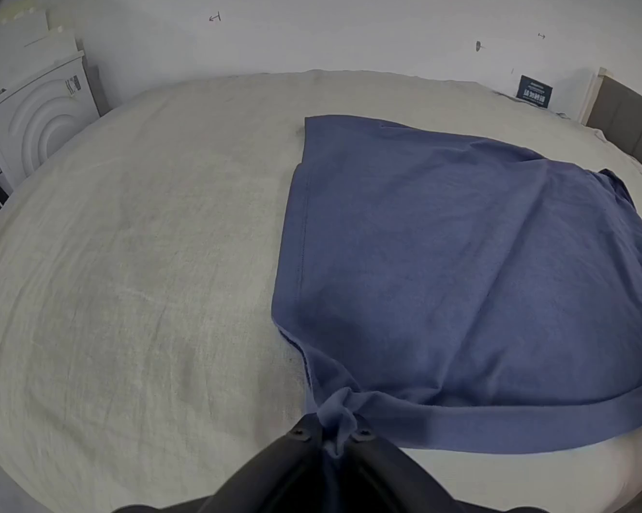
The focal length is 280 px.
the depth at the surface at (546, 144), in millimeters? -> 443 mm
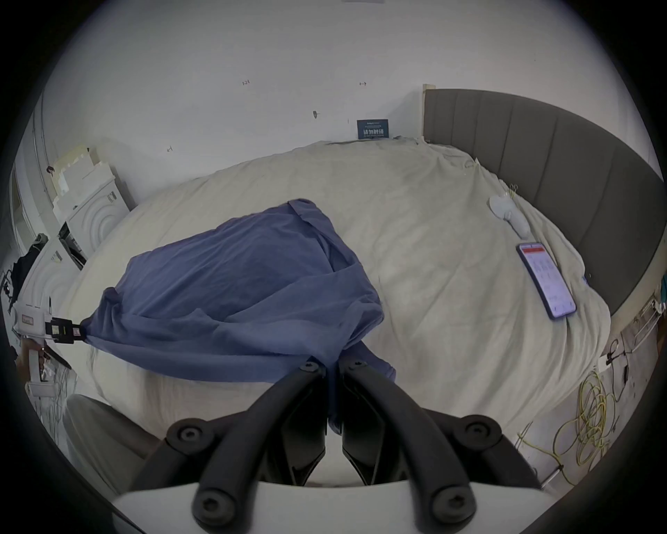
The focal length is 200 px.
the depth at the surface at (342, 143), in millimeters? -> 885 mm
